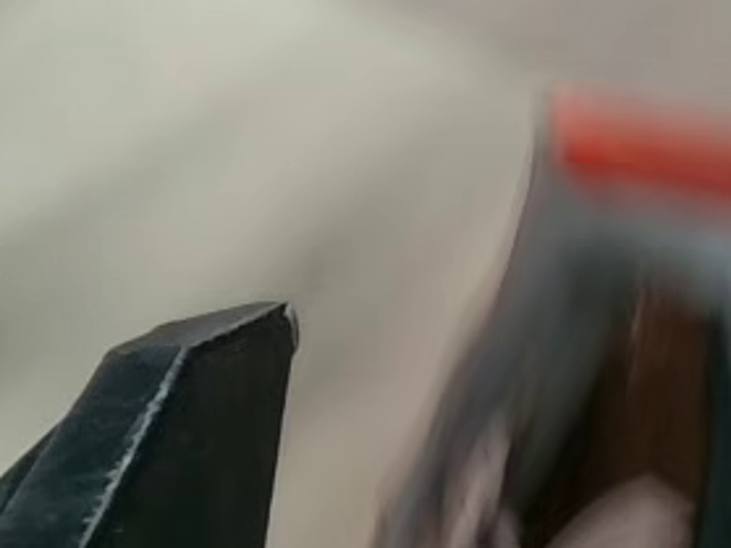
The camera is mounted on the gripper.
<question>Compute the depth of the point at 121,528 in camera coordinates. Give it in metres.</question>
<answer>0.064 m</answer>
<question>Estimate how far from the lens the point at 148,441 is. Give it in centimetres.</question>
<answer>6.9 cm</answer>
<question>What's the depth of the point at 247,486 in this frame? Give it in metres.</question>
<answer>0.087 m</answer>
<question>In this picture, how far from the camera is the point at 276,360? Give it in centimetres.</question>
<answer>10.2 cm</answer>
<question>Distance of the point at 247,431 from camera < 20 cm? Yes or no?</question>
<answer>yes</answer>
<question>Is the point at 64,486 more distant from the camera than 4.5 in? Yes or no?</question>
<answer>no</answer>
